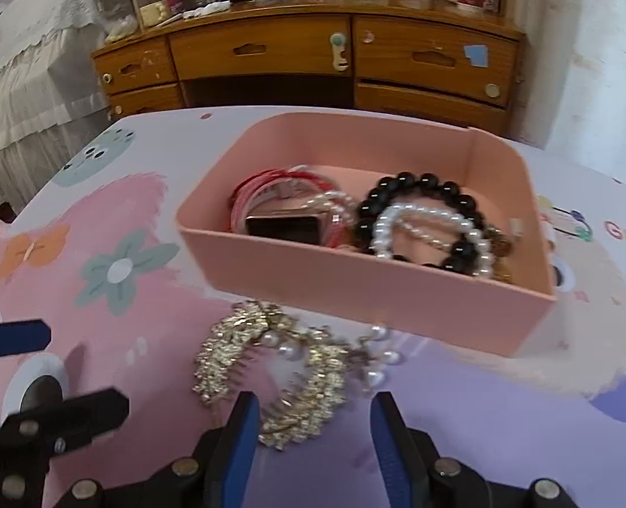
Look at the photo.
Which one's nearer, the small watch at x=282, y=226 or the pink box at x=370, y=283?
The pink box.

Which one's nearer, the point at x=56, y=212 or the point at x=366, y=491?
The point at x=366, y=491.

Which one's nearer, the point at x=107, y=350 or the point at x=53, y=194?
The point at x=107, y=350.

Which one's nearer, the point at x=62, y=246 or the point at x=309, y=183?
The point at x=309, y=183.

